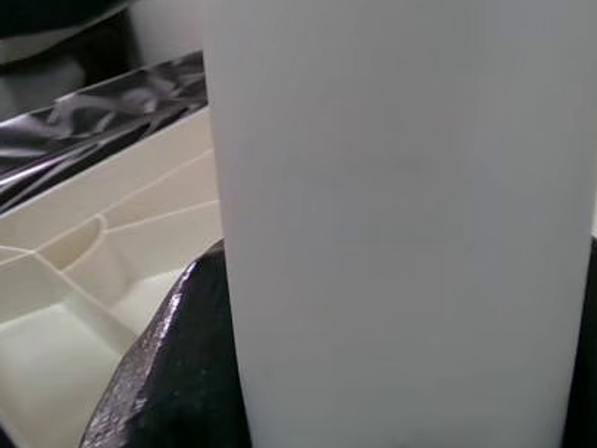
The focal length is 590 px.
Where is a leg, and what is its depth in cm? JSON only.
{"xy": [413, 187], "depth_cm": 5.2}
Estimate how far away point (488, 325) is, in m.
0.054
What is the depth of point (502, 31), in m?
0.050
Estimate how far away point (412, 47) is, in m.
0.050
